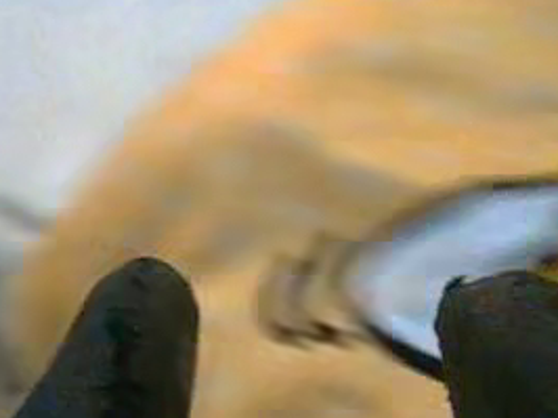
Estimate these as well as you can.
Which is the more faraway one, the spot at pixel [347, 34] or the spot at pixel [187, 295]?
1. the spot at pixel [347, 34] 2. the spot at pixel [187, 295]
1
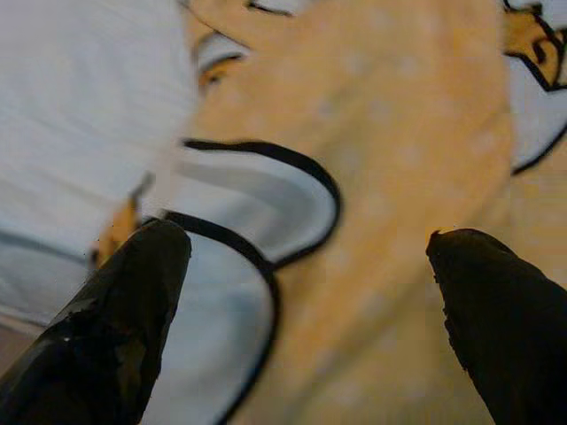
Which is the more faraway one, the spot at pixel [168, 291] or the spot at pixel [37, 84]?
1. the spot at pixel [37, 84] 2. the spot at pixel [168, 291]
1
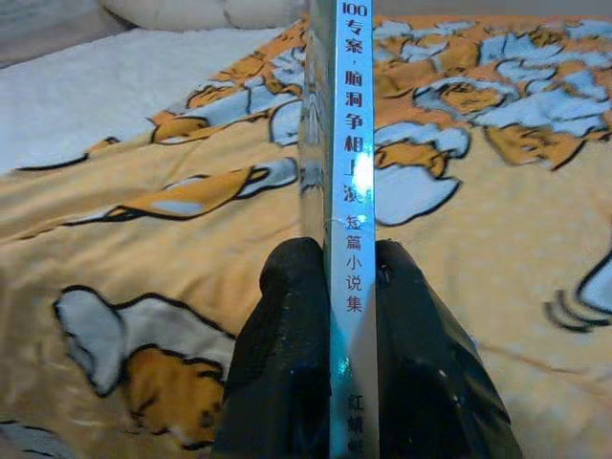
Which is the more faraway one, the spot at pixel [529, 22] or the spot at pixel [491, 159]?
1. the spot at pixel [529, 22] 2. the spot at pixel [491, 159]
1
